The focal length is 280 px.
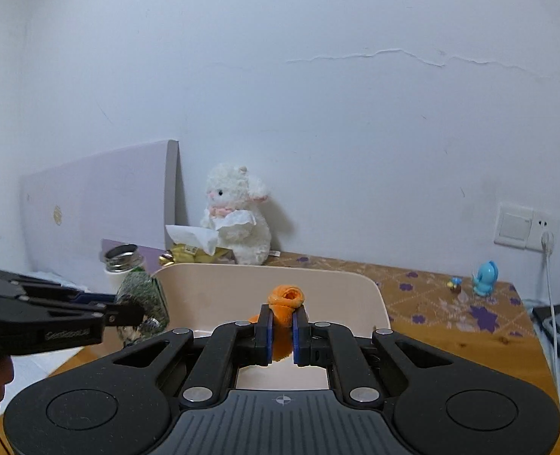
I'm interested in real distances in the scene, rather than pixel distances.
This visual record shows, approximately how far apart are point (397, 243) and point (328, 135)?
0.854 feet

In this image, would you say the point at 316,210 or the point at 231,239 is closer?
the point at 231,239

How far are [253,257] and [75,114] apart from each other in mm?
948

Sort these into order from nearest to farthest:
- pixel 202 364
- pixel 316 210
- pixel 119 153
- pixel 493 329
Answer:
pixel 202 364 < pixel 493 329 < pixel 316 210 < pixel 119 153

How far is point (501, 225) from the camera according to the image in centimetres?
44.1

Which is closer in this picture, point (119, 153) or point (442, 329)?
point (442, 329)

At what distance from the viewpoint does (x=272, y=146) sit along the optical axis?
23.36 inches

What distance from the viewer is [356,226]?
580 mm

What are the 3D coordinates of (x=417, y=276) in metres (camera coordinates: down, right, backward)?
(0.098, 0.279, -0.523)

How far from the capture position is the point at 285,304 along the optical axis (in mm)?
119

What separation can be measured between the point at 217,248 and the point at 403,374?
495 mm

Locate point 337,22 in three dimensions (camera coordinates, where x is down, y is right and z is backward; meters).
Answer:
(-0.412, 0.111, -0.446)

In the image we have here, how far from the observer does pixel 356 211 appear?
56.9 centimetres

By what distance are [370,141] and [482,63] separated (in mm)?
290

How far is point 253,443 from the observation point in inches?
1.59

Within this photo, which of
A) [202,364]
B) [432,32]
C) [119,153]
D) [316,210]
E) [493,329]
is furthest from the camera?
[119,153]

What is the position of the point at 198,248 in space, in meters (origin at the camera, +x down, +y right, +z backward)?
(0.038, -0.156, -0.525)

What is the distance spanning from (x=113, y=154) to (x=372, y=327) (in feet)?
2.743

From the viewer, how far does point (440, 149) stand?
45.7cm

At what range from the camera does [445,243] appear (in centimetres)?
50.9

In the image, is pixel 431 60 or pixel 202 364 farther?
pixel 431 60

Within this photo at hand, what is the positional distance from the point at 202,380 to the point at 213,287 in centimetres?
32.9

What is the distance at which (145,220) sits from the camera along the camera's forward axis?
2.314 ft
